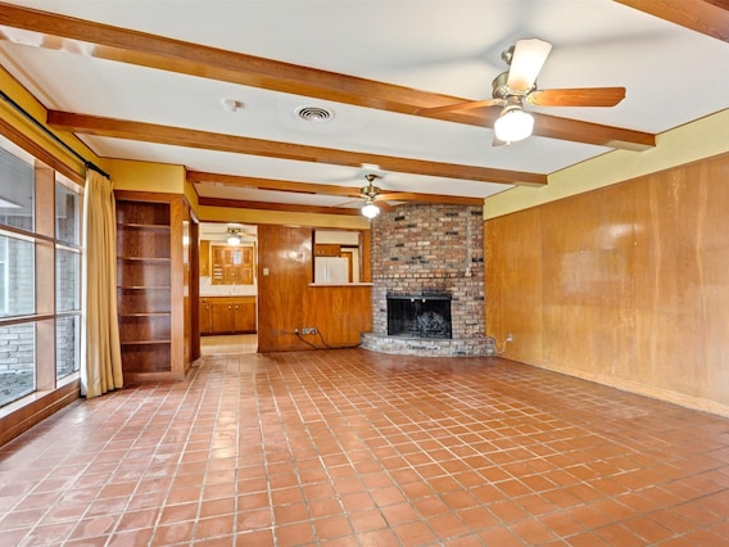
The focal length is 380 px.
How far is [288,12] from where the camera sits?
195cm

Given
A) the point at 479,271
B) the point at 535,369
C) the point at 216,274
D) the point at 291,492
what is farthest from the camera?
the point at 216,274

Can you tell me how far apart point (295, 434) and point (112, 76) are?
2815 mm

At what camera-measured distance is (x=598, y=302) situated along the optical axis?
13.7 ft

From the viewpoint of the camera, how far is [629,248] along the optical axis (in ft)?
12.5

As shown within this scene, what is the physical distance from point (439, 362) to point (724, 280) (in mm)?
3260

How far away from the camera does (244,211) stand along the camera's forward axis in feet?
21.3

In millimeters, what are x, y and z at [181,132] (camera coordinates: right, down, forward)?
(-1652, -1275, 3470)

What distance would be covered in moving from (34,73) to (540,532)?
407 centimetres

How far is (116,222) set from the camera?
4.39 m

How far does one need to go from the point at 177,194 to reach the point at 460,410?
12.8 ft

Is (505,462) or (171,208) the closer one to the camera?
(505,462)

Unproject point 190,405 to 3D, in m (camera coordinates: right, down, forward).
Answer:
(-1.62, 1.23, 3.58)

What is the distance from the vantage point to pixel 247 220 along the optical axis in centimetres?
649

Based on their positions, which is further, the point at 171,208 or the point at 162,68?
the point at 171,208

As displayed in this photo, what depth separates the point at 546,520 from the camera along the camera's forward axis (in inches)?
69.1

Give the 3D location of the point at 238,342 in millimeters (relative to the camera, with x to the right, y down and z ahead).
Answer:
(-2520, 1376, 7625)

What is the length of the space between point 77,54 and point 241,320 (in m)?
7.04

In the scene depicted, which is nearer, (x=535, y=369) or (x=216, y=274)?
(x=535, y=369)

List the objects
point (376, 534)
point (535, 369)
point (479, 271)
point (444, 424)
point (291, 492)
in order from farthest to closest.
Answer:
point (479, 271) → point (535, 369) → point (444, 424) → point (291, 492) → point (376, 534)

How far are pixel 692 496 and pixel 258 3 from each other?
11.1 ft

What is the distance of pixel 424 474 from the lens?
2.20m

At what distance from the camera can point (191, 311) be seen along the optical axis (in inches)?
221
